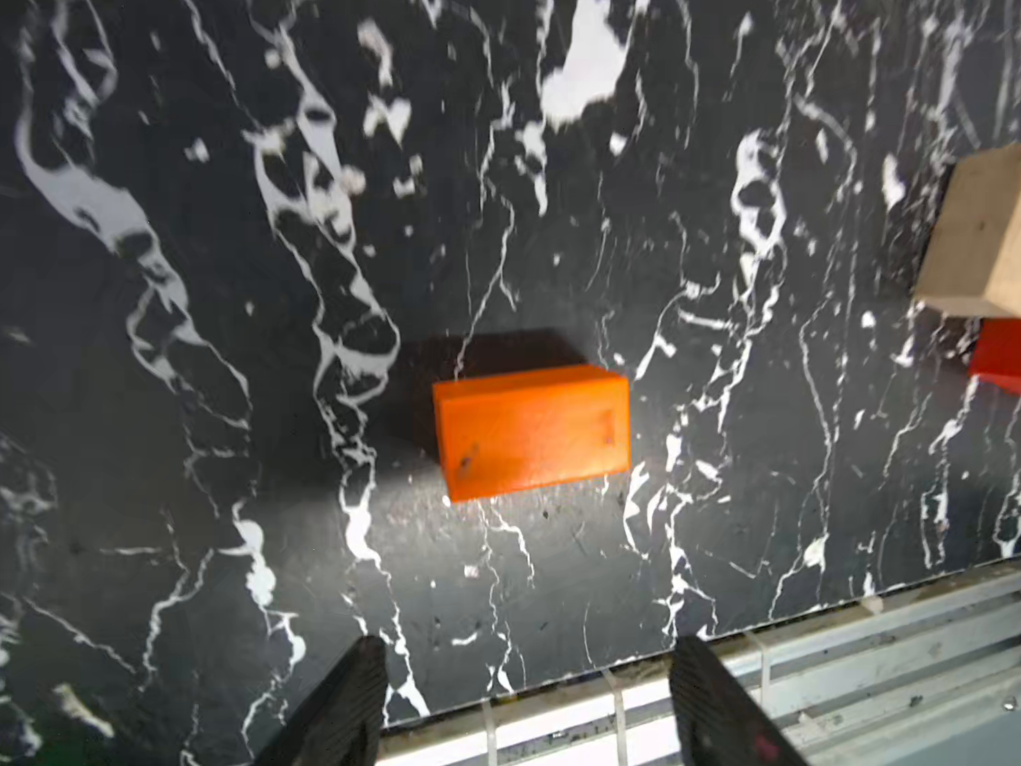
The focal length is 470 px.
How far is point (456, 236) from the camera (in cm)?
15.1
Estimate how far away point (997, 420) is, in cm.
23.8
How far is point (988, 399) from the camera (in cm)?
23.4
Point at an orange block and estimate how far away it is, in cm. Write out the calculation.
Location: (529, 429)
Endpoints: (439, 443), (629, 419)
Size in the image = sqrt((629 - 439)**2 + (443 - 419)**2) = 192 px
Actual size ~ 5.8 cm
Distance from the camera = focal length * actual size / size in the image = 470 * 5.8 / 192 = 14.2 cm
